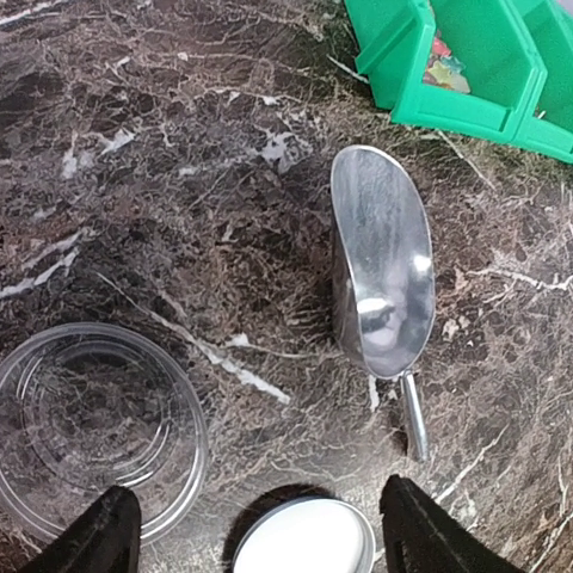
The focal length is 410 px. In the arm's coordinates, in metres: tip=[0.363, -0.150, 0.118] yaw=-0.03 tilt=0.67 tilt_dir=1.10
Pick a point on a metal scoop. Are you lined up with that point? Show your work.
Metal scoop: at (383, 247)
Where the gripper would land if lowered vertically: (191, 436)
Gap right in the image ≈ 0.084 m
Gap up in the image ≈ 0.090 m
Image right, in the arm's axes = (cos(yaw), sin(yaw)) = (cos(-0.03), sin(-0.03)) = (1.000, -0.030)
Image up, in the arm's axes = (-sin(yaw), cos(yaw)) = (0.030, 1.000)
Move = gap right × image right + gap up × image up = 0.084 × (1.000, -0.030) + 0.090 × (0.030, 1.000) = (0.087, 0.087) m
New position = tip + move = (0.363, -0.150) + (0.087, 0.087) = (0.450, -0.063) m
Distance to move = √(0.087² + 0.087²) = 0.123 m
Lined up (within 0.02 m)? 0.123 ≥ 0.02, so no
